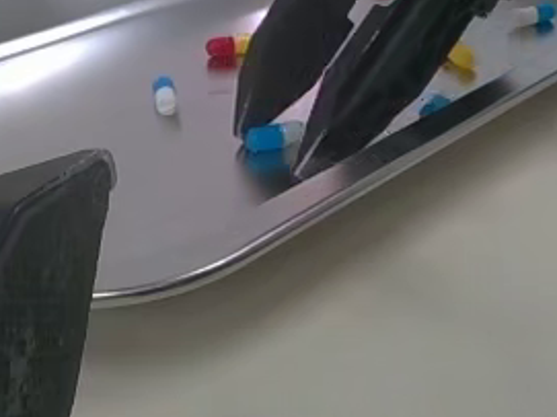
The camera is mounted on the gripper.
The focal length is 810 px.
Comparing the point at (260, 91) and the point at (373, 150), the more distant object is the point at (260, 91).
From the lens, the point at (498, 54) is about 28.3 cm away.
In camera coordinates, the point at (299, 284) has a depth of 18.7 cm.
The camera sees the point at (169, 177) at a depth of 22.9 cm.
